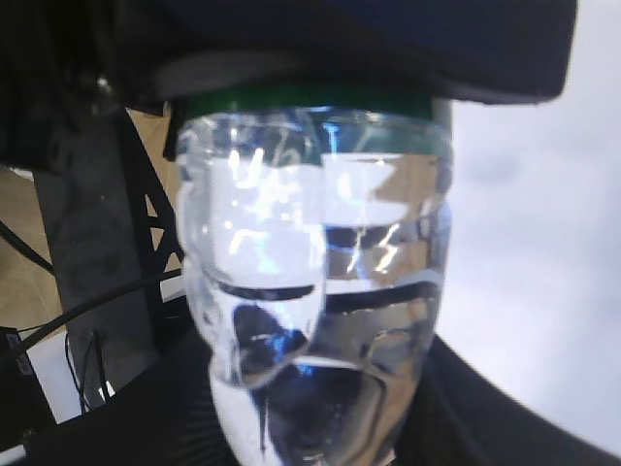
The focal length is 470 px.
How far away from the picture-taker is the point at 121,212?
43.5 cm

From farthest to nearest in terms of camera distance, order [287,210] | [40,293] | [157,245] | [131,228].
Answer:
1. [40,293]
2. [157,245]
3. [131,228]
4. [287,210]

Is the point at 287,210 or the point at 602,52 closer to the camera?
the point at 287,210

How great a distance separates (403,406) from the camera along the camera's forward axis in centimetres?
7.9

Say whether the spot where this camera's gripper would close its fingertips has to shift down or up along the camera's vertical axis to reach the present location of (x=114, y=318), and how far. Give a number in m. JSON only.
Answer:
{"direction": "down", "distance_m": 0.081}

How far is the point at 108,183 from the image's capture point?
1.401 ft

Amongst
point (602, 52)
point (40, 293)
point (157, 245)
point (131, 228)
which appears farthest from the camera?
point (40, 293)

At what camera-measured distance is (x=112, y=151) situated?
41.4cm

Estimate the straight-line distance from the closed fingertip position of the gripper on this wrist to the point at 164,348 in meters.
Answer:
0.428

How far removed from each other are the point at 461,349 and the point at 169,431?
0.291 m

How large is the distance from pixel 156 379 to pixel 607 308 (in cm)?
29.1

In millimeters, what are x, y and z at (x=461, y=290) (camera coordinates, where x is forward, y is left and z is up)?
(325, -101, -51)

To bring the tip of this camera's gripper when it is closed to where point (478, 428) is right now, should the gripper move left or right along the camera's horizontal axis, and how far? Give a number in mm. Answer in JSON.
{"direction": "right", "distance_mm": 24}

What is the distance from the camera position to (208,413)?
8.0cm

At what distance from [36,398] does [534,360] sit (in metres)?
0.396

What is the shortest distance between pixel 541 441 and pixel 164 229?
0.467 m

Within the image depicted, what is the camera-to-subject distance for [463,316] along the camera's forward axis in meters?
0.324

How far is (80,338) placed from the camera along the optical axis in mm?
511

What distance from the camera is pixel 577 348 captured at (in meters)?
0.294

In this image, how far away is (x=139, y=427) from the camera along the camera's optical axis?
0.223ft

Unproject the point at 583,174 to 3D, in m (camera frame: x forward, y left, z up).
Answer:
(0.295, -0.167, 0.025)

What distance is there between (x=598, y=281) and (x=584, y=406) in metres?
0.077

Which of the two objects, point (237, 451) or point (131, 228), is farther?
point (131, 228)

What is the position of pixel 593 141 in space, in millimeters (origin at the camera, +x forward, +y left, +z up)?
(294, -172, 45)

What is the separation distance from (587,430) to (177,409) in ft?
1.000

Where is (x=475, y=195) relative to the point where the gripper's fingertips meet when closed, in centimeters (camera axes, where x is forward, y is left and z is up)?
(20.1, -11.1, 3.9)

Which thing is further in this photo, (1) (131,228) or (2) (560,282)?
(1) (131,228)
